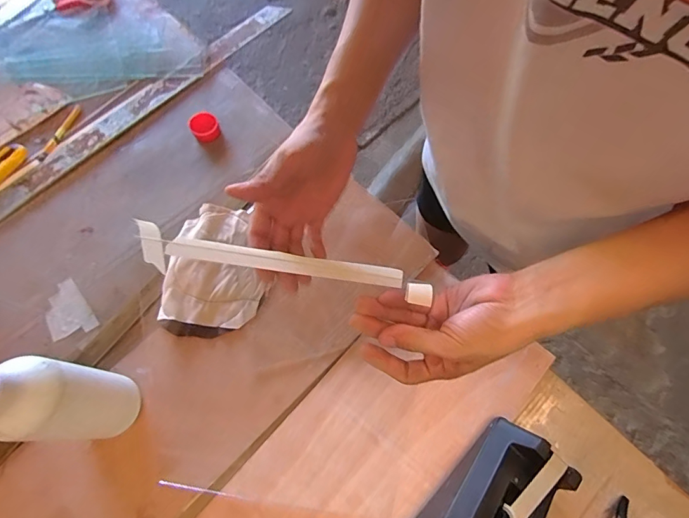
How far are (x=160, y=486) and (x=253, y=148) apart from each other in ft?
1.474

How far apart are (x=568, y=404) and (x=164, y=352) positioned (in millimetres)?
494

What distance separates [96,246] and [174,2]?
175.9 cm

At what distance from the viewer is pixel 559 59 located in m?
0.242

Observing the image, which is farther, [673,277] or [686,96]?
[673,277]

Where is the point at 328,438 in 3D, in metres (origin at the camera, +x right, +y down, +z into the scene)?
(-0.017, 0.206, 0.469)

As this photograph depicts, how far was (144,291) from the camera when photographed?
54.6 centimetres

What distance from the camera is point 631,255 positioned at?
296 mm

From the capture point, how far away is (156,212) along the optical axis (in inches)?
23.39

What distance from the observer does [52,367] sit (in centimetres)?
37.2

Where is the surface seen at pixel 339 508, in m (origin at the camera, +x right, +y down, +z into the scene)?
(-0.004, 0.270, 0.443)

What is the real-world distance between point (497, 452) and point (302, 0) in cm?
201.9

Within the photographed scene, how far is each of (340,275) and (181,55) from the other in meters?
0.556

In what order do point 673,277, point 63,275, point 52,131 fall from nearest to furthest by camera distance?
point 673,277 < point 63,275 < point 52,131

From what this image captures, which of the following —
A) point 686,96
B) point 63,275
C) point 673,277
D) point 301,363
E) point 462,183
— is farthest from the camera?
point 63,275

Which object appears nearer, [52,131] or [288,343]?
[288,343]

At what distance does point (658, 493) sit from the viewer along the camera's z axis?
1.424 ft

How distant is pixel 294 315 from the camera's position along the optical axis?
52.1 centimetres

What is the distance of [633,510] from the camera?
0.433 m

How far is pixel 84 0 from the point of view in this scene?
0.754 m

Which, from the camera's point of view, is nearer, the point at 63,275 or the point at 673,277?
the point at 673,277

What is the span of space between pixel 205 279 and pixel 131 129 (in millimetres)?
288

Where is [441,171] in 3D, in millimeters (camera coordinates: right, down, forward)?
(114, -101, 474)
